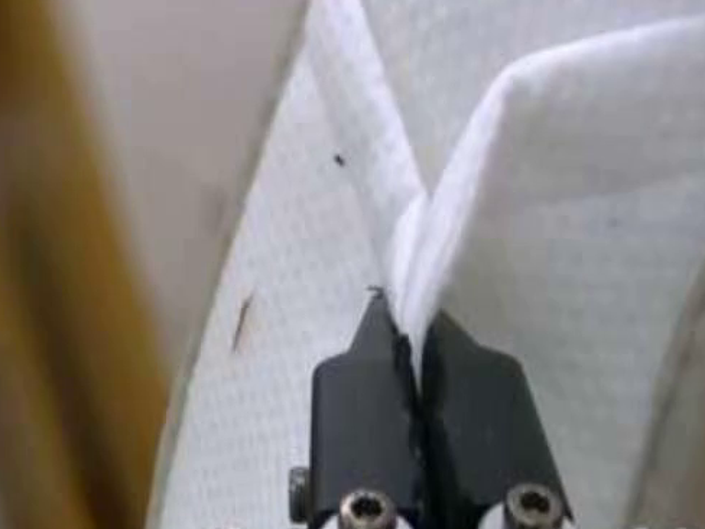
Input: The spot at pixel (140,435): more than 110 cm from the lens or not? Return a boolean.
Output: false
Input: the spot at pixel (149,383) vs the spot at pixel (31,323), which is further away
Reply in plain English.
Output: Farther: the spot at pixel (31,323)
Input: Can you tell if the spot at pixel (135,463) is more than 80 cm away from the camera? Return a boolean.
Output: false
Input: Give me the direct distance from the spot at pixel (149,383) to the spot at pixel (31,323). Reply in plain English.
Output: Looks like 20.4 cm.
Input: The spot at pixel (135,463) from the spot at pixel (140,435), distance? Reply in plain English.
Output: Best guess: 3.8 cm.
